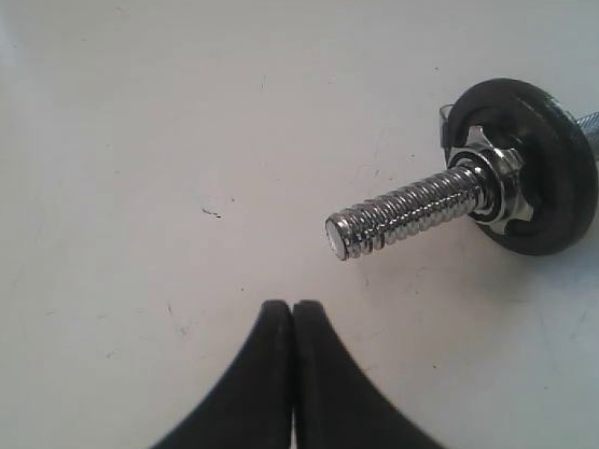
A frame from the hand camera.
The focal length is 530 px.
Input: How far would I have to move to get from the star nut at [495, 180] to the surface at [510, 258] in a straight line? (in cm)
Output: 5.6 cm
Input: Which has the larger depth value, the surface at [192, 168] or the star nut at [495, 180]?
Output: the surface at [192, 168]
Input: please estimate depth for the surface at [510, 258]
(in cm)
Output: 28.6 cm
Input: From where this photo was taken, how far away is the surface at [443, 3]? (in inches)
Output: 19.7 in
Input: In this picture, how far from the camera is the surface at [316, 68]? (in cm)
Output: 43.0 cm
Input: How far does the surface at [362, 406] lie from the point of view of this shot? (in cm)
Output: 7.7 cm
